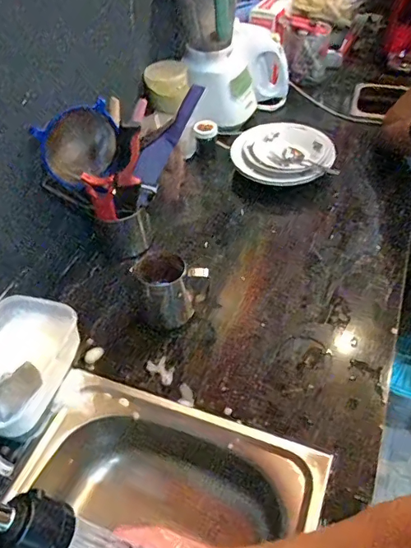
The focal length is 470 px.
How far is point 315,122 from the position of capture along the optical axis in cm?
133.5

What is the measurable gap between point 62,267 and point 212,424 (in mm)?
382

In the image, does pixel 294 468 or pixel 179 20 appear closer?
pixel 294 468

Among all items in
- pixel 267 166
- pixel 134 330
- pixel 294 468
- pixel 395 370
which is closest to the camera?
pixel 294 468

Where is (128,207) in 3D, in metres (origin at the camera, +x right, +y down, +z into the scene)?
(-0.136, -0.117, 0.825)

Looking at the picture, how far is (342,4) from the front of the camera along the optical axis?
51.93 inches

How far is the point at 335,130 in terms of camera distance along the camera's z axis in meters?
1.291

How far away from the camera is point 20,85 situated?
72.0cm

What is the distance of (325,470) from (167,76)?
31.71 inches

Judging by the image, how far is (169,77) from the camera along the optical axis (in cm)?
98.7

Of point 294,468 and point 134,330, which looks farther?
point 134,330

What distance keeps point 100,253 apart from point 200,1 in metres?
0.551

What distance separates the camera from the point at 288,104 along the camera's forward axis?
1.271 m

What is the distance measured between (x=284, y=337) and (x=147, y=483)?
12.32 inches

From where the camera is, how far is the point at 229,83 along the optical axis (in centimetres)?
106.1

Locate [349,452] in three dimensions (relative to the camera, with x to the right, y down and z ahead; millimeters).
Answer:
(194, 240, 628)

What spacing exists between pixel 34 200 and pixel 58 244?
0.087 m

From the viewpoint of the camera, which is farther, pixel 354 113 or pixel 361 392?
pixel 354 113

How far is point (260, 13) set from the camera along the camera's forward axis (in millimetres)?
1186

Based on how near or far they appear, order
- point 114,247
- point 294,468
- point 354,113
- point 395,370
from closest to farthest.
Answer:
point 294,468
point 114,247
point 354,113
point 395,370

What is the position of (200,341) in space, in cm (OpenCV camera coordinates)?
(-0.7, 11.1, 77.7)

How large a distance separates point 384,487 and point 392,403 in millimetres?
268

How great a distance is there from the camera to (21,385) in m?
0.617
